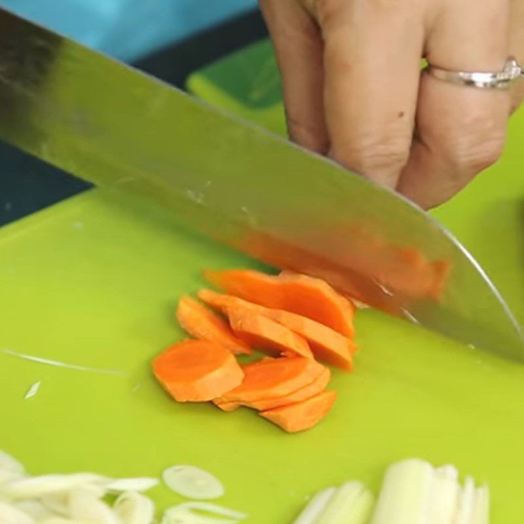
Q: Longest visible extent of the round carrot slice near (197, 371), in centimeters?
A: 1.9
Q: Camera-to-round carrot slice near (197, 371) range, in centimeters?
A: 32.6
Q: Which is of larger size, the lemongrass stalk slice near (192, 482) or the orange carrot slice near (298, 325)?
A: orange carrot slice
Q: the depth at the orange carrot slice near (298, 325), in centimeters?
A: 33.4
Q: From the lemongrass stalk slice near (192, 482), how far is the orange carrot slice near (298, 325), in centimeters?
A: 4.3
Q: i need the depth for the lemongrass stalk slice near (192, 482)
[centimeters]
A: 31.4
